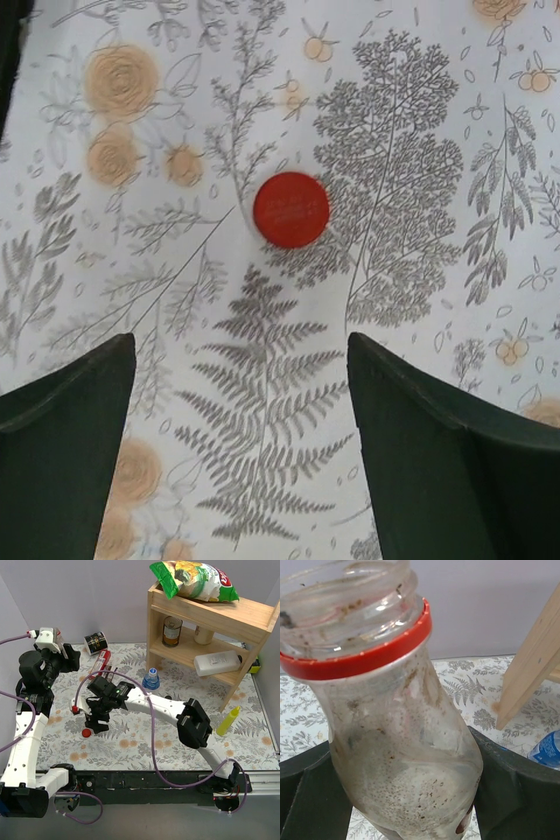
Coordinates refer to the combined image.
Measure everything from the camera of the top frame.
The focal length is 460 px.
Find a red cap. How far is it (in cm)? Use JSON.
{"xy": [290, 210], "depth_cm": 23.5}
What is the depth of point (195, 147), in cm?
24.5
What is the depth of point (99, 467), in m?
0.115
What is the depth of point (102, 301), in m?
0.253
